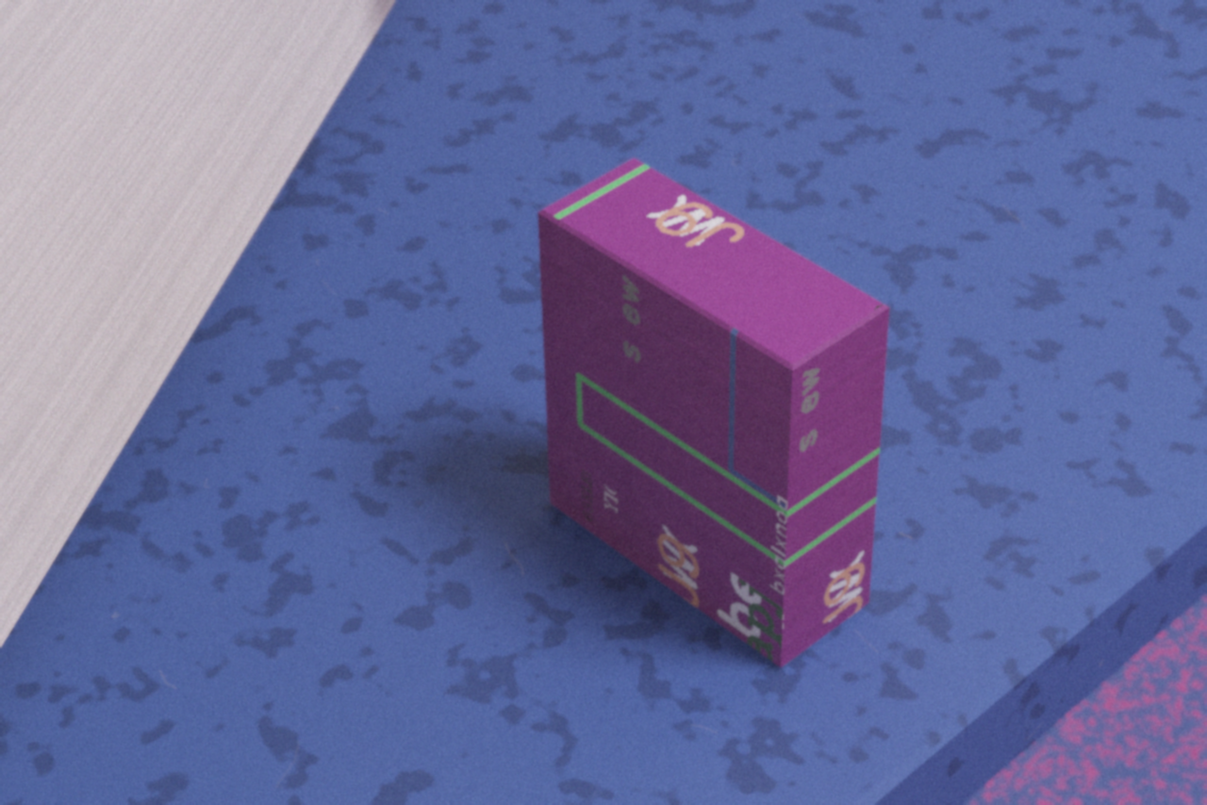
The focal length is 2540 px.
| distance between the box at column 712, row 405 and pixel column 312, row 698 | 4.1 inches |
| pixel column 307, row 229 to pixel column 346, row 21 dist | 7.1 inches |
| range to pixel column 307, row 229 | 25.4 inches |
